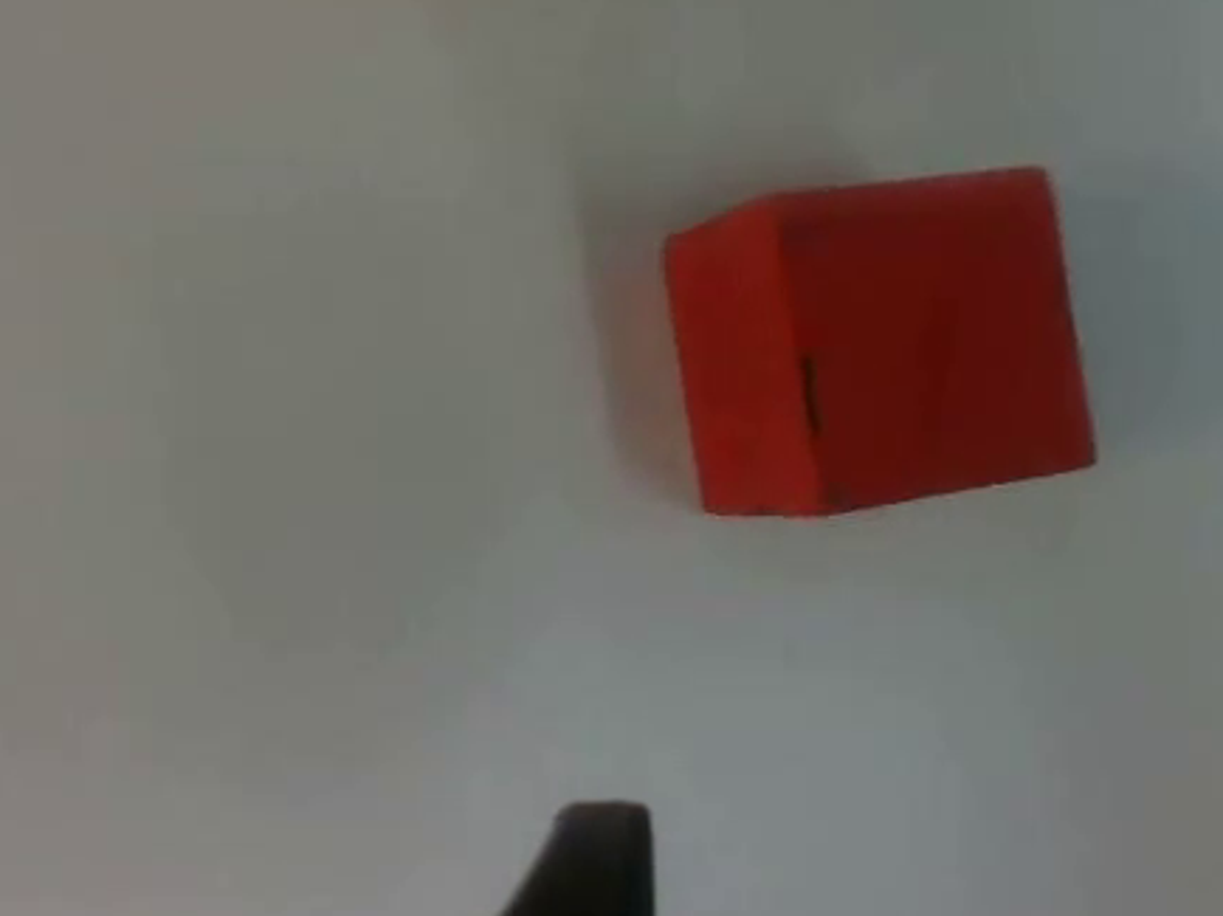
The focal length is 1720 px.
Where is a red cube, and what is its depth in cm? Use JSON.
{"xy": [872, 331], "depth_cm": 25.4}
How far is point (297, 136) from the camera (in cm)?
27.6
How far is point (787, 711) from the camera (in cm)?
30.1
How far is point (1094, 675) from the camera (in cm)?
32.4
